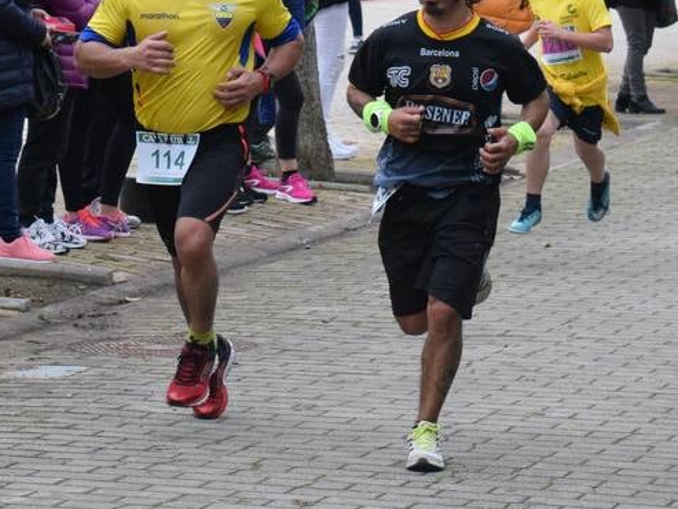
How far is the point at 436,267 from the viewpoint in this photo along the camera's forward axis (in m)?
8.20

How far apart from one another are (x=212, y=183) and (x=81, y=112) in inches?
164

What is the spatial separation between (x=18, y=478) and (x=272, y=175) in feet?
25.4

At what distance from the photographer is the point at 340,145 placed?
1714 centimetres

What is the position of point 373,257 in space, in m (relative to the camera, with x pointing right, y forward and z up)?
(0.17, 12.82, -0.02)

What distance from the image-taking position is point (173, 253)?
28.8 ft

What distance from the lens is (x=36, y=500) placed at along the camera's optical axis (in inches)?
294

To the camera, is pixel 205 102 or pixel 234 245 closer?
pixel 205 102

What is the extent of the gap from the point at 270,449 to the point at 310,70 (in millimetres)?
7257

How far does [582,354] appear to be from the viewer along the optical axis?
33.7ft

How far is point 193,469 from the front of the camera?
7960mm

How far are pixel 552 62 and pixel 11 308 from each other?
13.1 feet

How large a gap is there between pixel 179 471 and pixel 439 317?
3.18 ft

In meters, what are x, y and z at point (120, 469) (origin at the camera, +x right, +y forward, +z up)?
(-0.69, 7.94, -0.68)

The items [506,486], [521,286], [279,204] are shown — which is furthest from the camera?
[279,204]

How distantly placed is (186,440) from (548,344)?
2463 mm

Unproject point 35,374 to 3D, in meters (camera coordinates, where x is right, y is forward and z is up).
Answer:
(-1.16, 9.62, -0.46)

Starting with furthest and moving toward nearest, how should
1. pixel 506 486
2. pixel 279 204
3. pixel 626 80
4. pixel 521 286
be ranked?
pixel 626 80 → pixel 279 204 → pixel 521 286 → pixel 506 486

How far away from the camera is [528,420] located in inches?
351

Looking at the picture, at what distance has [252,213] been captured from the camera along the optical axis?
46.5 feet

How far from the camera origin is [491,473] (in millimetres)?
8037

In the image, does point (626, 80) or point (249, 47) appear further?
point (626, 80)

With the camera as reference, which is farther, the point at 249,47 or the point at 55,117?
the point at 55,117
